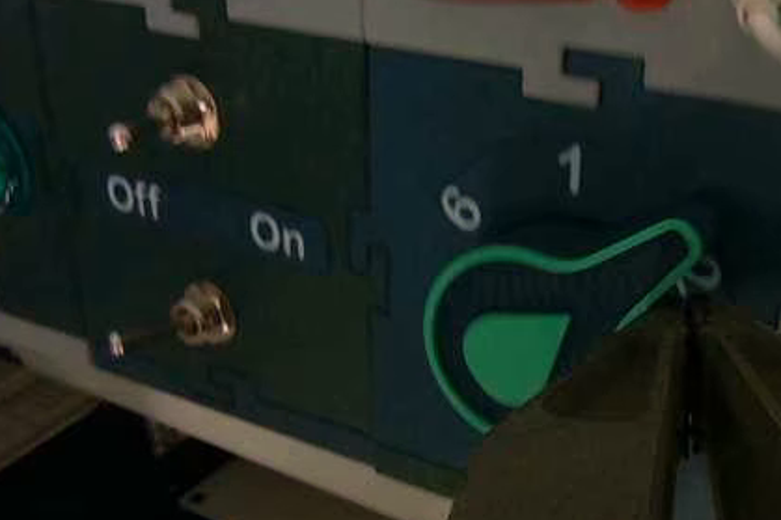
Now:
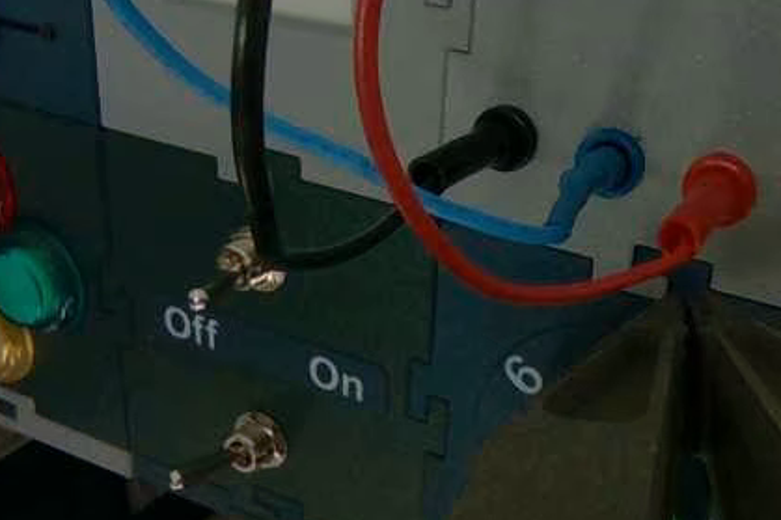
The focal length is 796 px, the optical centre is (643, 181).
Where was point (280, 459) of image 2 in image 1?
[229, 332]
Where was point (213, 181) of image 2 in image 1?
[142, 33]
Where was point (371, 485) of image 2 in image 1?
[320, 350]
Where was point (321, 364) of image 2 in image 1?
[262, 221]
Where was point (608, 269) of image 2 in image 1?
[538, 80]
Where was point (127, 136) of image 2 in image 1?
out of view
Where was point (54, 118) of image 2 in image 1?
out of view
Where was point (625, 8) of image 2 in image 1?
out of view
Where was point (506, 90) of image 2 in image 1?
out of view
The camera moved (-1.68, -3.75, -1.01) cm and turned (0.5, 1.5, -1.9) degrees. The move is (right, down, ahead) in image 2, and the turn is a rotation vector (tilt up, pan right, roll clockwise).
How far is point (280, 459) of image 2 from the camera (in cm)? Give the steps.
Match in image 1: (229, 332)
Lens distortion: small
Without the rotation = (229, 332) rotated by (-0.5, -1.5, 1.9) degrees = (196, 327)
Parallax in y = 327 - 459 = -132 px
Pixels from centre = 327 - 181 = 146 px
Depth = (focal length * move down - pixels from centre * move ahead) / parallax = (796 * (-3.75) - 146 * (-1.01)) / (-132) = (-2985 - (-147.46)) / (-132) = -2837.54 / (-132) = 21.5 cm
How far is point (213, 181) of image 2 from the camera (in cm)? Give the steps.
Match in image 1: (142, 33)
Lens distortion: small
Without the rotation = (142, 33) rotated by (-0.5, -1.5, 1.9) degrees = (118, 21)
Parallax in y = 21 - 181 = -160 px
Pixels from centre = 21 - 181 = -160 px
Depth = (focal length * move down - pixels from centre * move ahead) / parallax = (796 * (-3.75) - (-160) * (-1.01)) / (-160) = (-2985 - 161.6) / (-160) = -3146.6 / (-160) = 19.7 cm
